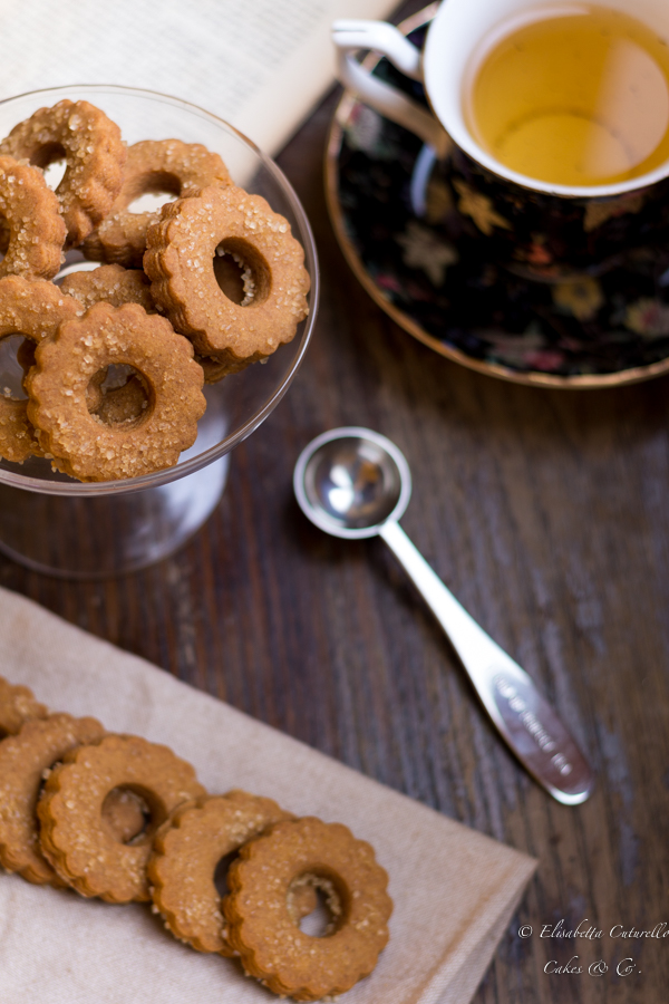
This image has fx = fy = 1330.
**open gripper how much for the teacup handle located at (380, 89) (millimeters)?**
24 millimeters

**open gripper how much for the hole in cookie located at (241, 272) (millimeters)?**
21 millimeters

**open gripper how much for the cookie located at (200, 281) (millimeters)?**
49 millimeters

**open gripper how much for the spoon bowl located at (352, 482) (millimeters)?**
39 millimeters

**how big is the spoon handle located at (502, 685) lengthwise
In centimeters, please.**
11.4 centimeters

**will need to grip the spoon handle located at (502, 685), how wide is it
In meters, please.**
0.017 meters

